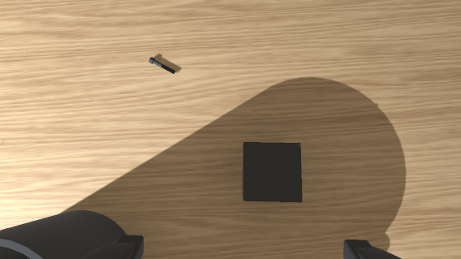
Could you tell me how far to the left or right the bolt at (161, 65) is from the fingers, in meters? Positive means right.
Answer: -0.053
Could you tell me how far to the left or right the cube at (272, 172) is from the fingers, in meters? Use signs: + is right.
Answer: +0.023
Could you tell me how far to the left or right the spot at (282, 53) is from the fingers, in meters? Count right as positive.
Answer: +0.038
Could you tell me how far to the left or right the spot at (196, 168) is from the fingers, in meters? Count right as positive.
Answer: -0.026
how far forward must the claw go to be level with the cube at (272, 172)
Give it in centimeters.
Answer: 8.5
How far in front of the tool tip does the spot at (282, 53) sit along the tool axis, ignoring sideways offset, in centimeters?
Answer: 14.3
